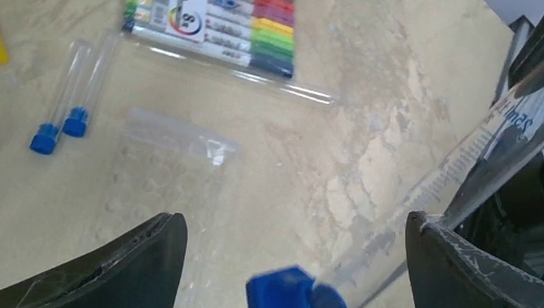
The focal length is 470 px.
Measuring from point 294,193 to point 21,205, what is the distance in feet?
0.613

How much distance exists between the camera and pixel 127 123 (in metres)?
0.336

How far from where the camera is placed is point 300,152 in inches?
15.51

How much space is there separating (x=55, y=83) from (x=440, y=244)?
0.288m

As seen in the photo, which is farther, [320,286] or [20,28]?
[20,28]

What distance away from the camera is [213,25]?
382 mm

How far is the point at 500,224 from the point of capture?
0.458 meters

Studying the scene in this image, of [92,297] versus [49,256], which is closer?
[92,297]

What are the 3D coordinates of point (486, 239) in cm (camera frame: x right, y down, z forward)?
(21.4, 8.6, 44.9)

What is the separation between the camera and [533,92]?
0.131 metres

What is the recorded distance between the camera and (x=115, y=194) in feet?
1.041

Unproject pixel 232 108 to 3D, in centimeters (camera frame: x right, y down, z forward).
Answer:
(-3.1, -3.6, 37.8)

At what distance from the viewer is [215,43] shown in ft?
1.248

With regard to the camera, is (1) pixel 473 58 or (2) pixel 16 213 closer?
(2) pixel 16 213

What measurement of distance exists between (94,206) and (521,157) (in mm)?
258

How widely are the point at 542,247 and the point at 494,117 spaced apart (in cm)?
41.1

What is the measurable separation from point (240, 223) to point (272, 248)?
3.1 cm

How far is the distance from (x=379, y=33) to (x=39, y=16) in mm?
315

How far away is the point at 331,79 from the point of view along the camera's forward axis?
43.5cm

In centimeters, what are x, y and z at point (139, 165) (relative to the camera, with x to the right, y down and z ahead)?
(-9.0, 0.8, 33.1)

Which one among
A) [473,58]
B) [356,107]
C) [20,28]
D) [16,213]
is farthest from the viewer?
[473,58]

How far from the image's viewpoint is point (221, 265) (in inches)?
13.13

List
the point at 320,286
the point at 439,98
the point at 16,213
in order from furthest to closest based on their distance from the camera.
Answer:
the point at 439,98
the point at 16,213
the point at 320,286
